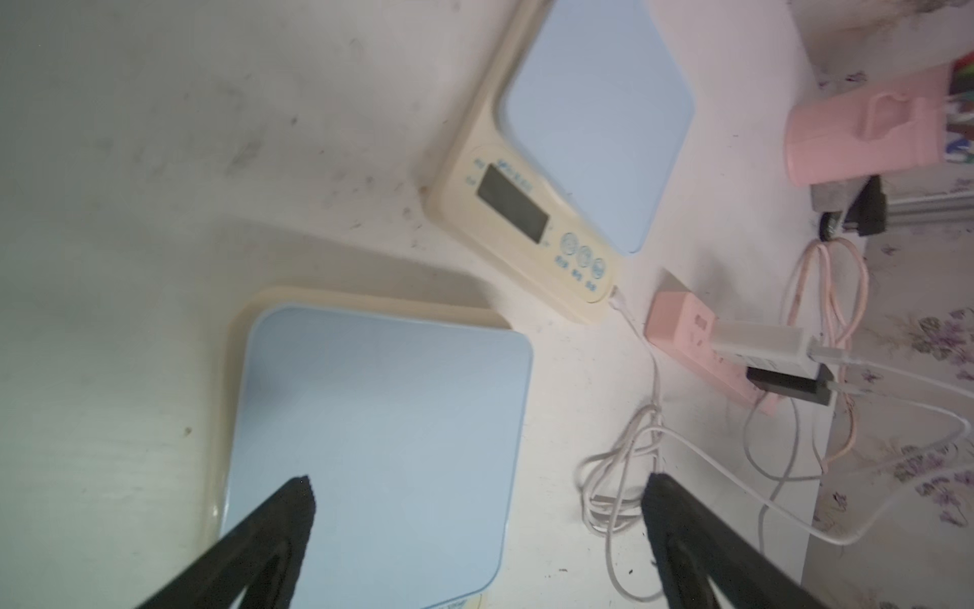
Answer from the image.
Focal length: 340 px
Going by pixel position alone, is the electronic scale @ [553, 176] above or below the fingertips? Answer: In the frame, the electronic scale @ [553, 176] is above the fingertips.
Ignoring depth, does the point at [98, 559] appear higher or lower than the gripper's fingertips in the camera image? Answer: The point at [98, 559] is lower in the camera image.
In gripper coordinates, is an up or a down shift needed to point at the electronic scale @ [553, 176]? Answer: You'd move up.
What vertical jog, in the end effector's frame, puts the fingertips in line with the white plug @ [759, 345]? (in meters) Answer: It's 0.057 meters down.
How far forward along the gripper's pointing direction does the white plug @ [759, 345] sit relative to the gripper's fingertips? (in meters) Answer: About 0.153 meters.
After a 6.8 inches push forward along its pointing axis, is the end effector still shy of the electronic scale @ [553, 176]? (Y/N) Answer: N.
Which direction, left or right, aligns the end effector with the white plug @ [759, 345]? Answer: Pretty sure it's right.
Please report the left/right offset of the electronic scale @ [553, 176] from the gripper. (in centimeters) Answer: It's 3.8 centimeters to the right.
